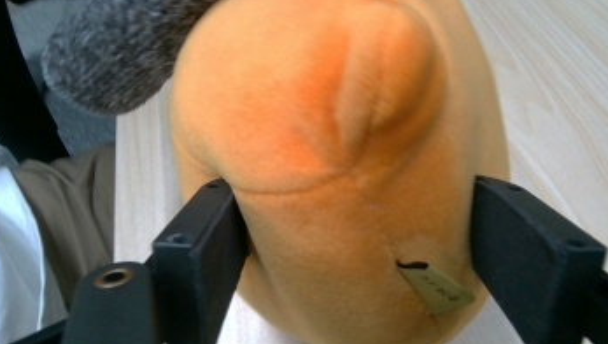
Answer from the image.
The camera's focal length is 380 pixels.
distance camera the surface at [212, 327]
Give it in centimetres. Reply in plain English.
Roughly 7.4 cm from the viewpoint.
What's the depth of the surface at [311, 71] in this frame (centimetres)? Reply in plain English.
About 7.1 cm from the camera.
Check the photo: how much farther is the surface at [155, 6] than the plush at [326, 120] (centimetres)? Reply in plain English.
Estimated 3.8 cm.
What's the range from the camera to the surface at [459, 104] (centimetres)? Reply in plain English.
Roughly 9.8 cm from the viewpoint.
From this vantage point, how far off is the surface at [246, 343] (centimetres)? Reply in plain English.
Its depth is about 16.7 cm.
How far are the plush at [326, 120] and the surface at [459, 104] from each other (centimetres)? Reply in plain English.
My estimate is 4.6 cm.
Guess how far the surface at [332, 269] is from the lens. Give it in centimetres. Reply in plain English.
I'd say 8.1 cm.
